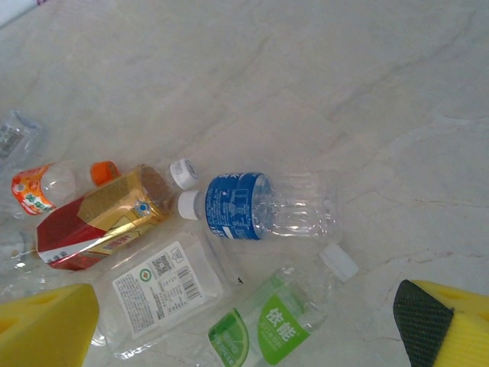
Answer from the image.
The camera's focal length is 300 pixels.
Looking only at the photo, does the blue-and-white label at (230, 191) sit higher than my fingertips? yes
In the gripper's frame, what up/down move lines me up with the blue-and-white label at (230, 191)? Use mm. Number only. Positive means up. -52
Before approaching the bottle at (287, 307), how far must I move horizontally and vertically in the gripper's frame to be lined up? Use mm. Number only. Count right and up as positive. [36, -124]
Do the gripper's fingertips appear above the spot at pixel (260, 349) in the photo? yes
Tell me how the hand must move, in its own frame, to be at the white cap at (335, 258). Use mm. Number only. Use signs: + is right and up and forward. [78, -96, 134]
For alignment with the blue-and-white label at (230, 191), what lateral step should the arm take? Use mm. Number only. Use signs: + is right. -12
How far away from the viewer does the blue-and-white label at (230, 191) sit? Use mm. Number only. 270
